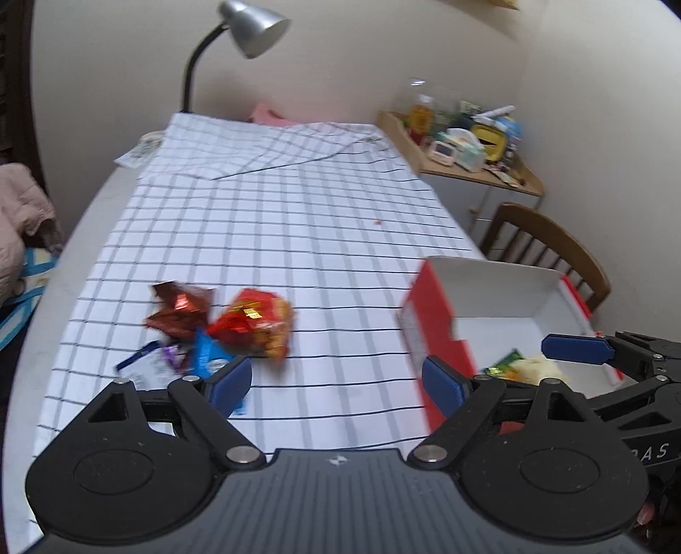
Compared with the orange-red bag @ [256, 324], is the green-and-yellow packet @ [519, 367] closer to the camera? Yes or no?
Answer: No
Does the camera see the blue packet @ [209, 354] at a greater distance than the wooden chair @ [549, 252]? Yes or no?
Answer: No
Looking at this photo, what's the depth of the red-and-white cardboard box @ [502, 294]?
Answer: 447mm
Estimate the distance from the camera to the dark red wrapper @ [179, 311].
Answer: 318mm
